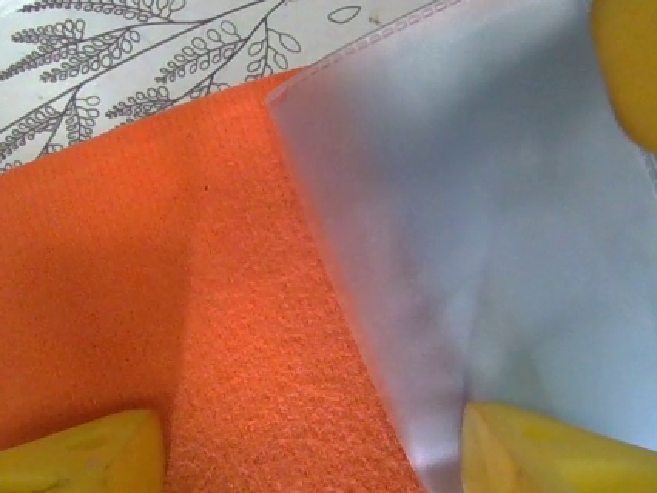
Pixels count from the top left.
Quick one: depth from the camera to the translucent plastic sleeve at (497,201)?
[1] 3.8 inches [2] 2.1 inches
[1]
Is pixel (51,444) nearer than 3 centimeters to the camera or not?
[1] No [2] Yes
[1]
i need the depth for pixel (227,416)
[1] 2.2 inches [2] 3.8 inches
[2]
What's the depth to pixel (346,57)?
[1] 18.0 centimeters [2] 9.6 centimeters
[2]
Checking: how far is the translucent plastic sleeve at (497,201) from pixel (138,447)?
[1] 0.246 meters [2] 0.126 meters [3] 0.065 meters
[3]
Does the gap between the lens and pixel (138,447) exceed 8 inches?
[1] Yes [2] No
[2]
